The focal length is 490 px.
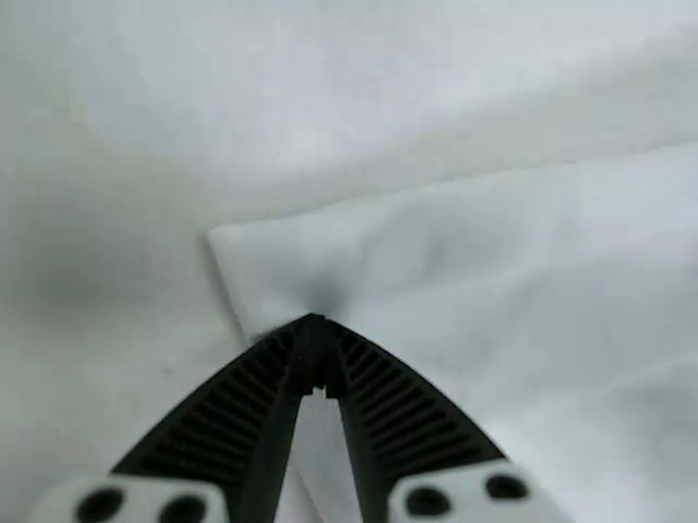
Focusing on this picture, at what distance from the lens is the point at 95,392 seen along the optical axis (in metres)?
0.14

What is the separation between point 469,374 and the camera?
14.4cm

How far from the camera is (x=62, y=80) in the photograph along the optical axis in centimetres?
11.2

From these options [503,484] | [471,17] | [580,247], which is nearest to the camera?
[503,484]

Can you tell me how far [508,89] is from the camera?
0.378ft

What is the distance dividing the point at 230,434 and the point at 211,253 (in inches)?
2.15

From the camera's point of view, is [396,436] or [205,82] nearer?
[396,436]

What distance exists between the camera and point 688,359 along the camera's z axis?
0.14 m

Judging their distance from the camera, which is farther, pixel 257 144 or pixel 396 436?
pixel 257 144

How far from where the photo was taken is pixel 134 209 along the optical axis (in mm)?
123

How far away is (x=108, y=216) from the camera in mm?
124

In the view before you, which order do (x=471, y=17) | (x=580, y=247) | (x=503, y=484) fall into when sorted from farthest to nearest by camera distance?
(x=580, y=247) > (x=471, y=17) > (x=503, y=484)

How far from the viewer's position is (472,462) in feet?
0.27

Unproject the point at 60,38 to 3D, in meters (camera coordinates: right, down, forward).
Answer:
(-0.064, -0.050, 0.110)

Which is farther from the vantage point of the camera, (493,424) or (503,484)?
(493,424)

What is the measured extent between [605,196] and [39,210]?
14.2 cm

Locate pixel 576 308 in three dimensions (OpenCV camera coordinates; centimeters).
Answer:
(6.3, 1.3, 13.7)

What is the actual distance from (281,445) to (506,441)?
3.34 inches

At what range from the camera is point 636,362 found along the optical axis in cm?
14.4

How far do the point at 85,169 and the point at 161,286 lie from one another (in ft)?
0.11

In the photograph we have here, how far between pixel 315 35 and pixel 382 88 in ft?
0.06

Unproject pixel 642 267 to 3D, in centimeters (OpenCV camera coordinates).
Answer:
(7.9, 0.1, 13.2)

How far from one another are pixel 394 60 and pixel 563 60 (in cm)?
3.9
